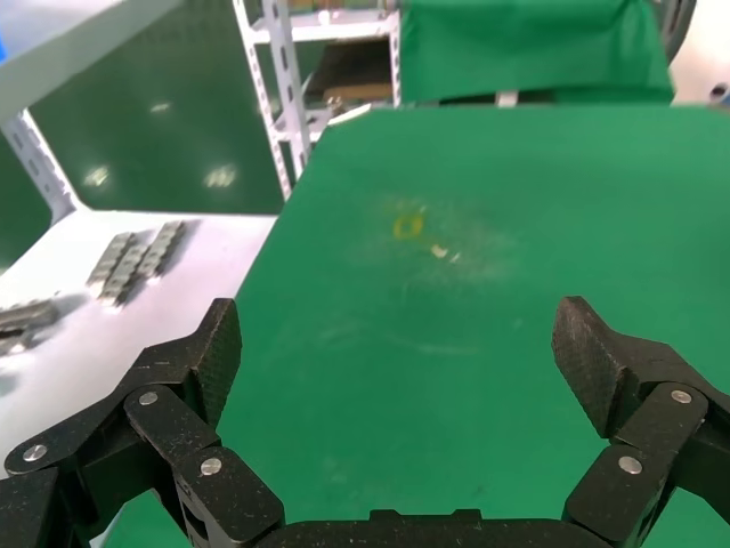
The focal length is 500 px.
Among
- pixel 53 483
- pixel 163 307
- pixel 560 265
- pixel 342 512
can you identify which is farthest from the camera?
pixel 163 307

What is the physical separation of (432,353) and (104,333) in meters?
0.464

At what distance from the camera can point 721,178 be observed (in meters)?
0.542

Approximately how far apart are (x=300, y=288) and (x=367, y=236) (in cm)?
9.6

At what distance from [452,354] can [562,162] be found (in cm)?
31.4

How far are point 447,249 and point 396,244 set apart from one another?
0.053m

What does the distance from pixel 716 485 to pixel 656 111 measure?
687 mm

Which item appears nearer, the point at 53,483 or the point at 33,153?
the point at 53,483

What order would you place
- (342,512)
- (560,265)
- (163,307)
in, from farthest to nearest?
(163,307), (560,265), (342,512)

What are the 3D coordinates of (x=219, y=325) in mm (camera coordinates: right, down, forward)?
(-40, 14, 137)

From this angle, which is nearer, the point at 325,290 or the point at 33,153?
the point at 325,290

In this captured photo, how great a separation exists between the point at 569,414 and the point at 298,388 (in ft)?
0.681

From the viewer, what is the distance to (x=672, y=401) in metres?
0.102

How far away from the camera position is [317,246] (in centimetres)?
52.4

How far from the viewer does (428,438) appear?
359 mm

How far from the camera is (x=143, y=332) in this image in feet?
2.124

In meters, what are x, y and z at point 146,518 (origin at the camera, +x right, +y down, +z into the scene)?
(-0.150, 0.168, 0.334)

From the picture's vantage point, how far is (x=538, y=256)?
1.583 feet

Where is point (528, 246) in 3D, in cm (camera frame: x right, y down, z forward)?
(16.2, -2.8, 49.4)

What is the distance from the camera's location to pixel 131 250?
2.599 feet

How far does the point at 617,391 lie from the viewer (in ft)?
0.387

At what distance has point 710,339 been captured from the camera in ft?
1.299

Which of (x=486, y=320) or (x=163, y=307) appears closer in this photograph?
(x=486, y=320)
